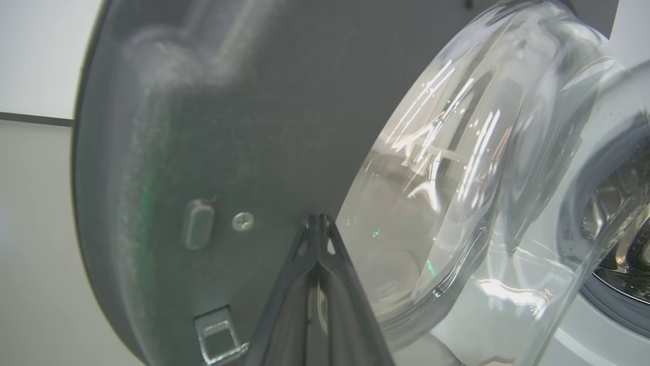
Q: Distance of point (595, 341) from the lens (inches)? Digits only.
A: 13.8
